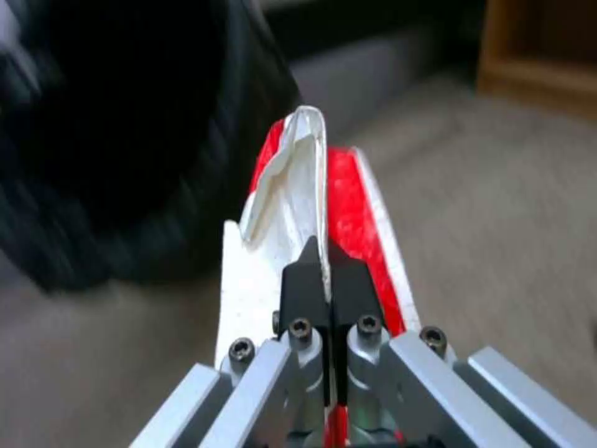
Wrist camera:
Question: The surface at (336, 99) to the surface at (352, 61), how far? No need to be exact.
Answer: ~3 in

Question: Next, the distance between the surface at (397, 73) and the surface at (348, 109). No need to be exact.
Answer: ~8 in

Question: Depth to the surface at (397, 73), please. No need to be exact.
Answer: ~34 in

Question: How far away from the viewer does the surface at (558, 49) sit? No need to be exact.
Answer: ~34 in

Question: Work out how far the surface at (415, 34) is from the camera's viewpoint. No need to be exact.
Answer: ~33 in

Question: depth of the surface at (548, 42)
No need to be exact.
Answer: ~35 in

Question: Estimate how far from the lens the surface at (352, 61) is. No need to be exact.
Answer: ~30 in

